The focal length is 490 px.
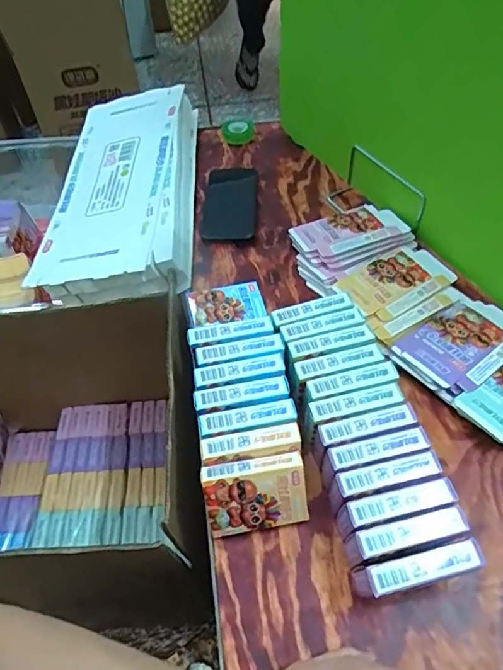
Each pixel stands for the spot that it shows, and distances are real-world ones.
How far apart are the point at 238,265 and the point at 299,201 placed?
156 millimetres

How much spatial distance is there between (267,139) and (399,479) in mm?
650

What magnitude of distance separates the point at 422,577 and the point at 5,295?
0.681m

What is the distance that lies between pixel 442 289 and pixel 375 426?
0.830ft

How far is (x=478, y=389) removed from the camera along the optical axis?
527 millimetres

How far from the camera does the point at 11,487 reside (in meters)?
0.952

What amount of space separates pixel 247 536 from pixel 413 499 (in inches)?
6.19

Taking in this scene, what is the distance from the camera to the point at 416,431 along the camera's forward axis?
44.9cm

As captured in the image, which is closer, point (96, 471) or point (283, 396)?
point (283, 396)

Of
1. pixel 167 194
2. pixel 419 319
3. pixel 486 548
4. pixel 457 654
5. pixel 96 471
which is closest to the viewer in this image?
pixel 457 654

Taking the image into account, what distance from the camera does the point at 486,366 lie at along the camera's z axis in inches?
21.41

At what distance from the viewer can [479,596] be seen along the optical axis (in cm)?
42.8

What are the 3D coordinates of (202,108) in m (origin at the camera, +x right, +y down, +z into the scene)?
(-0.206, -0.957, 2.058)

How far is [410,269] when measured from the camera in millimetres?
635

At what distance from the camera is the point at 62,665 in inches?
12.51

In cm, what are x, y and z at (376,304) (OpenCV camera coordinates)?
(15.5, -3.8, 60.5)

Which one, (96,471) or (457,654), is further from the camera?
(96,471)

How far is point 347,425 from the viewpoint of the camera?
456 mm

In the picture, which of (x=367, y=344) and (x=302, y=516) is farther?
(x=367, y=344)

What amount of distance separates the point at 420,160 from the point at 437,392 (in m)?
0.588

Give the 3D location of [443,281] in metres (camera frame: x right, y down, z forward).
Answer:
(0.247, -0.069, 0.628)

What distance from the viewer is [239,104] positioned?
6.497ft

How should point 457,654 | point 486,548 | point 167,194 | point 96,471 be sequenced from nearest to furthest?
point 457,654, point 486,548, point 167,194, point 96,471
